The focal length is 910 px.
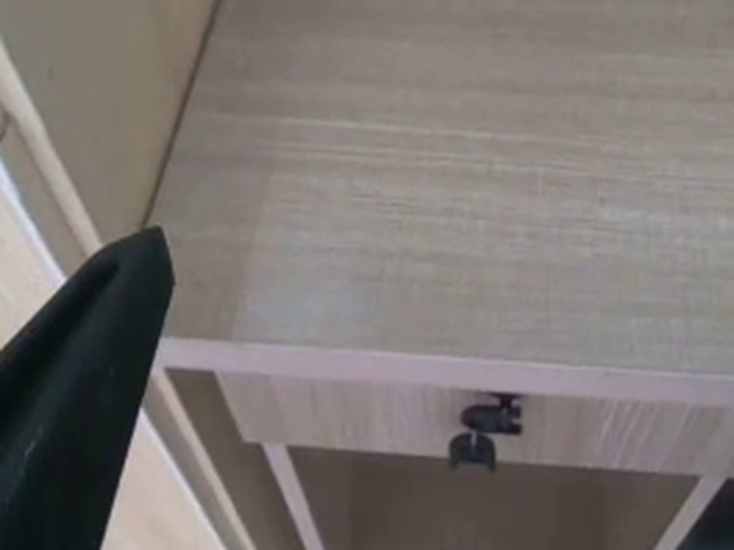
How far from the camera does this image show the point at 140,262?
124mm

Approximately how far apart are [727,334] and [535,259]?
87mm

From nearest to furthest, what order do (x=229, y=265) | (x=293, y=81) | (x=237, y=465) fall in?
(x=229, y=265) < (x=293, y=81) < (x=237, y=465)

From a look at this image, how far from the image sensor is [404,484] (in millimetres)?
924

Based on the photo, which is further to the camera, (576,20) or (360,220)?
(576,20)

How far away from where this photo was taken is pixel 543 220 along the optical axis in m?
0.410

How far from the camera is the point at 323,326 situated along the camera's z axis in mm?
385

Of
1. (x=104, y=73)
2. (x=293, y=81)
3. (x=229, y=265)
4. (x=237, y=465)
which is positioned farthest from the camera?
(x=237, y=465)

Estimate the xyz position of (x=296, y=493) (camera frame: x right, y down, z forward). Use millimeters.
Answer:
(-46, 147, 613)

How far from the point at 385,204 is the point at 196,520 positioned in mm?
290

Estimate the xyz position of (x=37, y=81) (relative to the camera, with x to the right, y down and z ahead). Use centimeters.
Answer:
(-11.0, -6.4, 31.5)

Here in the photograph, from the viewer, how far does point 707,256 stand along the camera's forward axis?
0.395 m

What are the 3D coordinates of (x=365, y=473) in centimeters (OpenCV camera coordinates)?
(0.0, 20.4, 93.3)

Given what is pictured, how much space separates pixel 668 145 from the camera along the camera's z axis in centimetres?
43.2

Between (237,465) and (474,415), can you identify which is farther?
(237,465)

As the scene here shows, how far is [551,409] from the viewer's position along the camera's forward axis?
42.7 cm

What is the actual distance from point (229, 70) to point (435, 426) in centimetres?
20.7

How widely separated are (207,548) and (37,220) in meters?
0.382

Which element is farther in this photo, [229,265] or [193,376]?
[193,376]

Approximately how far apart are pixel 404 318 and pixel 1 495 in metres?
0.304

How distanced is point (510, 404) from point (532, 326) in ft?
0.145

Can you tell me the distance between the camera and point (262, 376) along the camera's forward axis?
0.432 m

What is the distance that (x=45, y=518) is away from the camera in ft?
0.308
